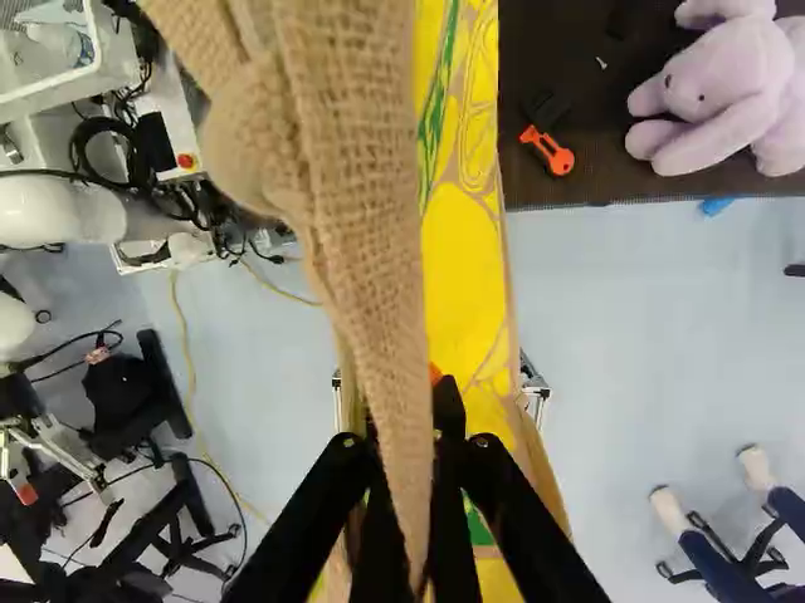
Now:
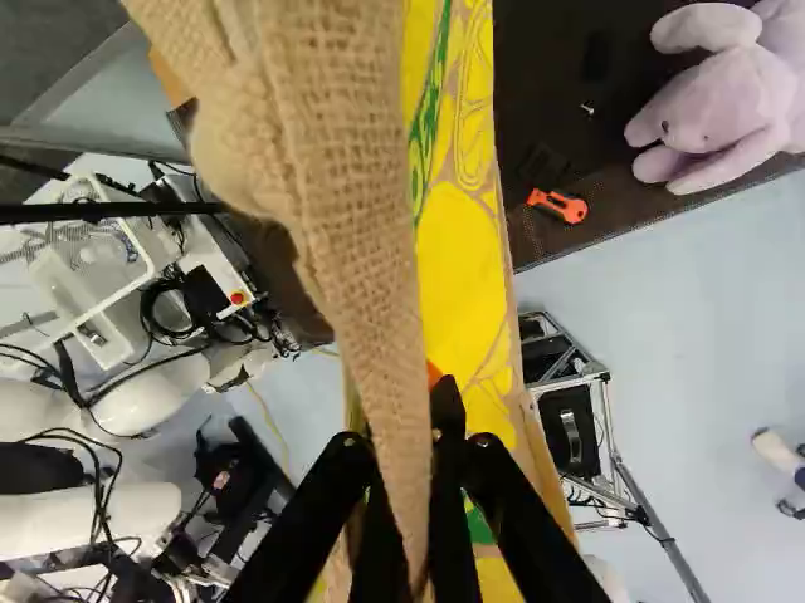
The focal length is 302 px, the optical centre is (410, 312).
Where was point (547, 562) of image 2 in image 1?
on the gripper
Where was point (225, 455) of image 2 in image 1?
[122, 365]
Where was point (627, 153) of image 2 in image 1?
[624, 121]
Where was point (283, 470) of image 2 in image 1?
[183, 403]
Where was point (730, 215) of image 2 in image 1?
[689, 272]
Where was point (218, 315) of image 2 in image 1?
[158, 177]
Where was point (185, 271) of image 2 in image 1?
[138, 114]
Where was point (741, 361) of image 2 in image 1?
[661, 414]
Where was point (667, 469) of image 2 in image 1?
[568, 501]
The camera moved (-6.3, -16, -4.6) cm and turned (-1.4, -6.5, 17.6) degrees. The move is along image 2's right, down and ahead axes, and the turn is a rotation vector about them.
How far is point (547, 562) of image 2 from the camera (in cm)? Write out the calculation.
Match in image 1: it moves with the camera, so can't triangulate
Estimated depth ≈ 8.3 cm
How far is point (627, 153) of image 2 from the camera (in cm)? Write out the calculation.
Match in image 1: (624, 121)
Lens distortion: small
Corrected for the turn = (624, 121) rotated by (1.4, 6.5, -17.6) degrees = (605, 27)
Disparity in y = 27 - 153 = -126 px
Pixels from centre = 27 - 312 = -285 px
Depth = (focal length · move down - pixels from centre · move ahead) / disparity = (302 · (-16) - (-285) · (-4.6)) / (-126) = (-4832 - 1311) / (-126) = -6143 / (-126) = 48.8 cm
